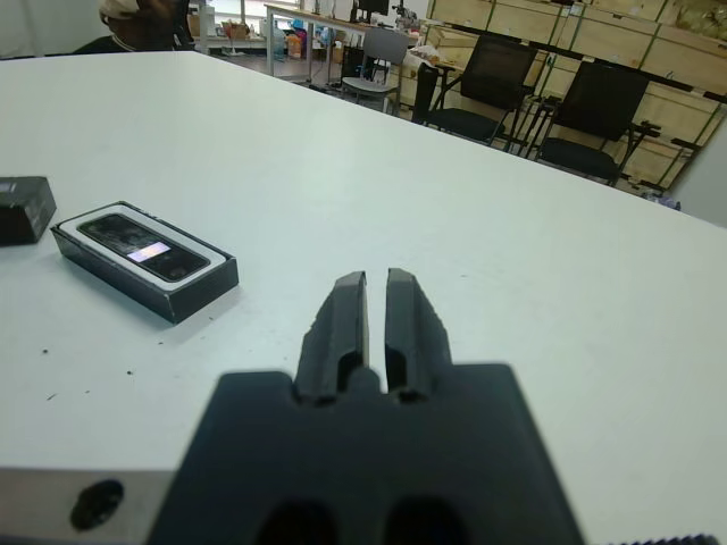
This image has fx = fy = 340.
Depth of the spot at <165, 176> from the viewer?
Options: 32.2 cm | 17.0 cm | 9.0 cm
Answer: 32.2 cm
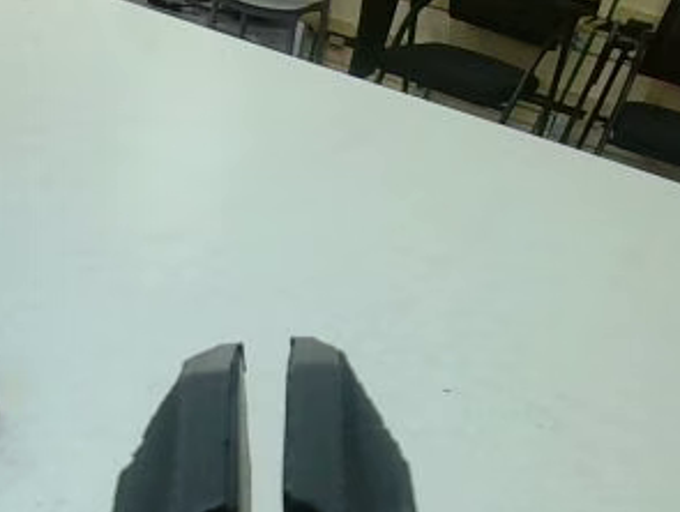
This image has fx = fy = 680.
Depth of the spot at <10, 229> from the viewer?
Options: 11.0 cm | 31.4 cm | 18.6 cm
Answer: 31.4 cm
